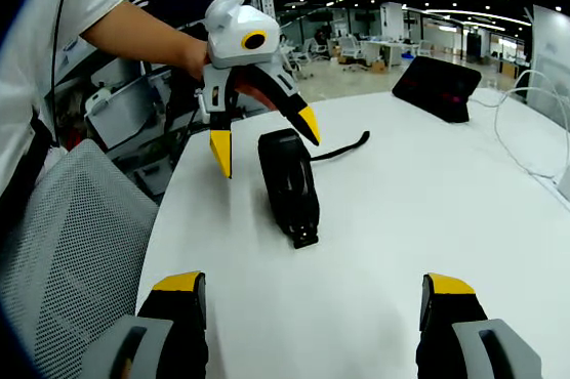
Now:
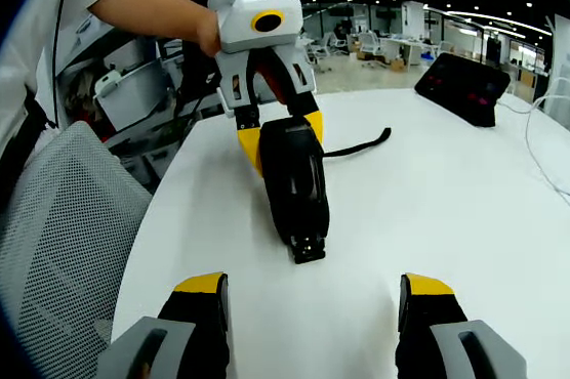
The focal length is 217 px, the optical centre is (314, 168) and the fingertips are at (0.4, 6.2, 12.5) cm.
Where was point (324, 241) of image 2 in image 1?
[316, 228]
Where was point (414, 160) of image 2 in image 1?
[392, 157]
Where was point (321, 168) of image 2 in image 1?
[309, 169]
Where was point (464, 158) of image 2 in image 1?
[438, 152]
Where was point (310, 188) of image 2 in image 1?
[302, 185]
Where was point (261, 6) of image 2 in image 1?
[250, 27]
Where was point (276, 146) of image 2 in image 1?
[272, 153]
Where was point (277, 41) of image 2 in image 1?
[263, 58]
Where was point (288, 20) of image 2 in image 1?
[271, 40]
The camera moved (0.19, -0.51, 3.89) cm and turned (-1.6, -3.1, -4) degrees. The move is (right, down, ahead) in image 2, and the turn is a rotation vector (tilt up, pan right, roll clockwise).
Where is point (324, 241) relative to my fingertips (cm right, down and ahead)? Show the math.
Match in image 1: (316, 228)
Lens distortion: small
With the camera's turn undone = (316, 228) rotated by (1.6, 3.1, 4) degrees = (324, 222)
Shift in y = 222 - 241 = -19 px
Pixels from centre = 222 - 168 = 54 px
Depth = (focal length * move down - pixels from centre * move ahead) / shift = (217 * (-0.51) - 54 * 3.89) / (-19) = (-110.67 - 210.06) / (-19) = -320.73 / (-19) = 16.9 cm
Right of the camera ≈ 0.8 cm
Down from the camera ≈ 5.9 cm
From the fingertips = (right, down, depth) - fingertips = (0.8, 5.9, 16.9) - (0.4, 6.2, 12.5) = (0.4, -0.3, 4.4) cm
Between the fingers? no
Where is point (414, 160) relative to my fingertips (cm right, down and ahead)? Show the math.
Match in image 1: (392, 157)
Lens distortion: small
With the camera's turn undone = (392, 157) rotated by (1.6, 3.1, 4) degrees = (406, 157)
Shift in x = 406 - 414 = -8 px, too small to triangulate
Depth by eye ≈ 25.9 cm
Right of the camera ≈ 12.9 cm
Down from the camera ≈ -1.1 cm
From the fingertips = (right, down, depth) - fingertips = (12.9, -1.1, 25.9) - (0.4, 6.2, 12.5) = (12.5, -7.3, 13.4) cm
Between the fingers? no
